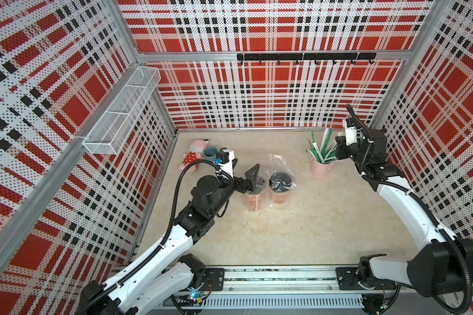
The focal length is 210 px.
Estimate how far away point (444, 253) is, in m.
0.393
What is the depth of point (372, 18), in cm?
81.6
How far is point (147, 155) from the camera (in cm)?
101.1
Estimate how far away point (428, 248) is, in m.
0.402
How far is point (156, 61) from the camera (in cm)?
94.6
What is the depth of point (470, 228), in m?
0.684
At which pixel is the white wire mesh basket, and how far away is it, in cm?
(121, 110), 77.5 cm
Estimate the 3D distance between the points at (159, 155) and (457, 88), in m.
1.324
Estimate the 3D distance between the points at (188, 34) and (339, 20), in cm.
61.0
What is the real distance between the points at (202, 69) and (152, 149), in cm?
47.6
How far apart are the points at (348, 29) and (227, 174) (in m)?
0.758
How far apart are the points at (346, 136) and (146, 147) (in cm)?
90.0
